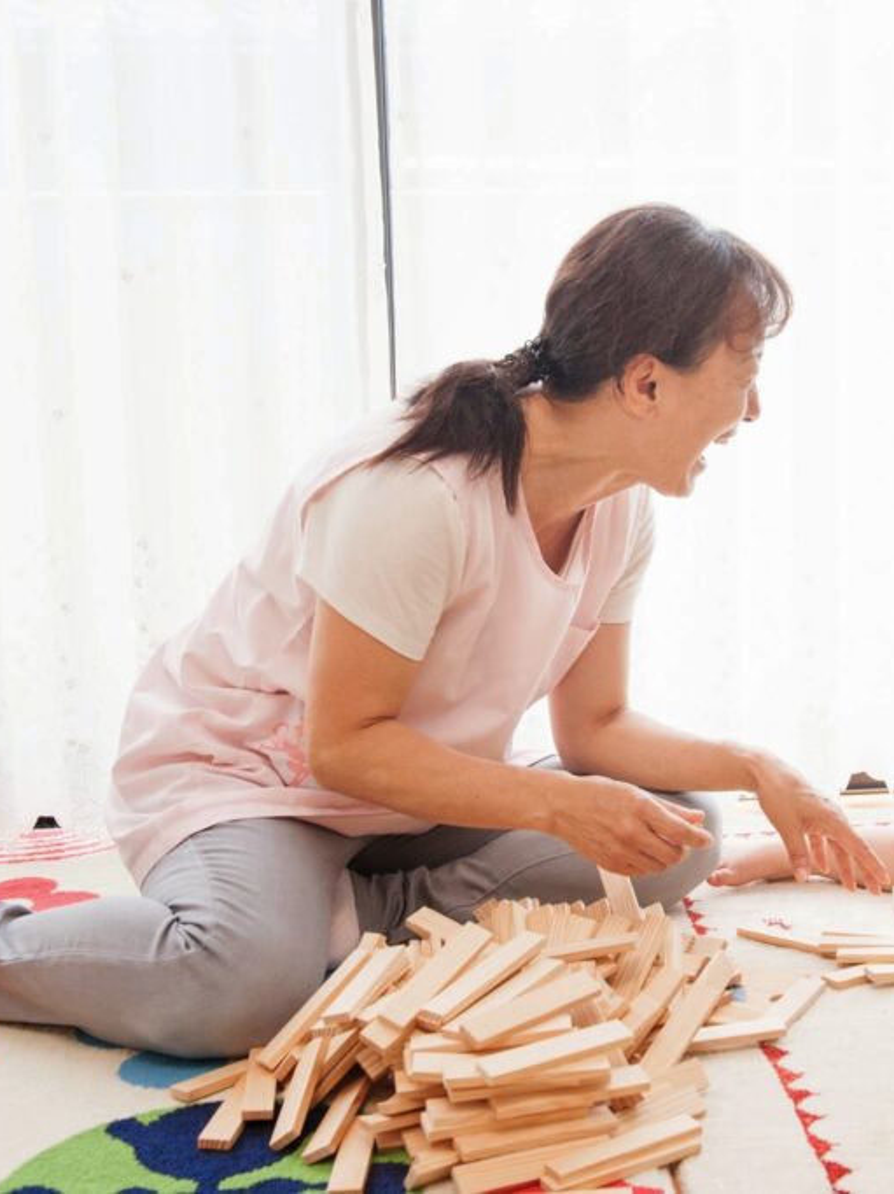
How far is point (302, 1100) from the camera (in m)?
1.563
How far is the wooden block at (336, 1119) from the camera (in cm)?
155.6
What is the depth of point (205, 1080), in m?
1.647
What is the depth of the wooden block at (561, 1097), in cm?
149.7
